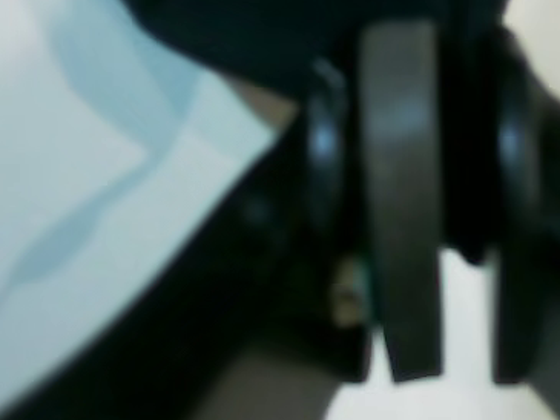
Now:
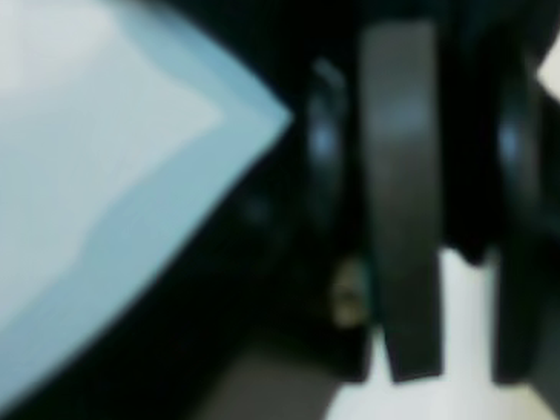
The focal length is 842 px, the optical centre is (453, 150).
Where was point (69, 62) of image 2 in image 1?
out of view
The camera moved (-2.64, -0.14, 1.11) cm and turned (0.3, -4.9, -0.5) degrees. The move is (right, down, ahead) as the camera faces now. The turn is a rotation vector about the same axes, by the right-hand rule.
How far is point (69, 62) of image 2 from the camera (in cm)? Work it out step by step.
In image 1: out of view, so can't triangulate
Depth by eye ≈ 13.2 cm
